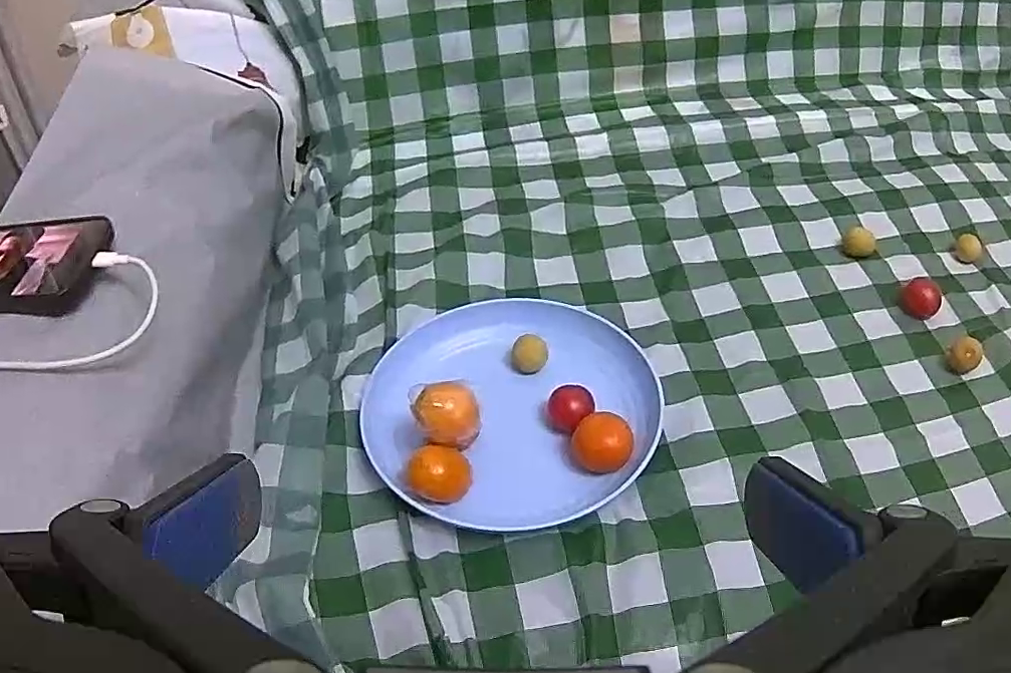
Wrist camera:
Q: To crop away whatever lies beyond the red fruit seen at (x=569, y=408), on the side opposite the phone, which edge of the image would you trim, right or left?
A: Right
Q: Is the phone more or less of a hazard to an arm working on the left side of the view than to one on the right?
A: More
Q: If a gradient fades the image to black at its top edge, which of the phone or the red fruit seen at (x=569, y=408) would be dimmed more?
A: The phone
